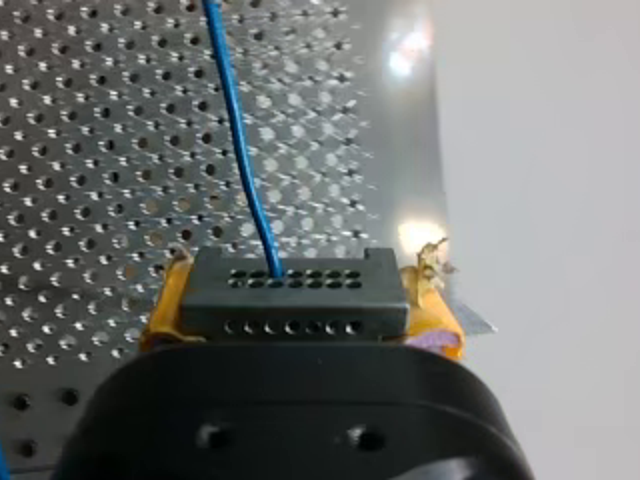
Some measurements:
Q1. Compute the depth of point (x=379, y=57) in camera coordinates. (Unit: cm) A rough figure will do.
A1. Looks like 40 cm.

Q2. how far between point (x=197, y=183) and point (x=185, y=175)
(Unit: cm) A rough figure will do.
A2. The distance is about 1 cm.

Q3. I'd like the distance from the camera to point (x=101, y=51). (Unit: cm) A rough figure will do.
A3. I'd estimate 37 cm.

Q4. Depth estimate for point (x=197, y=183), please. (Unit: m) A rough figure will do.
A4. That's 0.39 m.

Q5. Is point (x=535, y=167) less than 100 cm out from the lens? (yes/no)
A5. yes

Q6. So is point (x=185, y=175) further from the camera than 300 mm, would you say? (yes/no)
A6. yes

